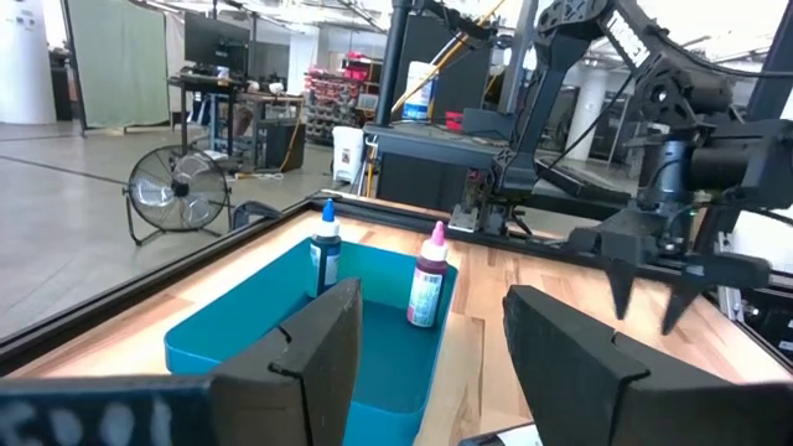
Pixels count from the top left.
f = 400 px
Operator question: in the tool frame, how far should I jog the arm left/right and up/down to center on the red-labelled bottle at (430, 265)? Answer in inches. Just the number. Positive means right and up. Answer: [0.8, -4.8]
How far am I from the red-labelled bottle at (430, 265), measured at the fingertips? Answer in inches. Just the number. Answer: 12.0
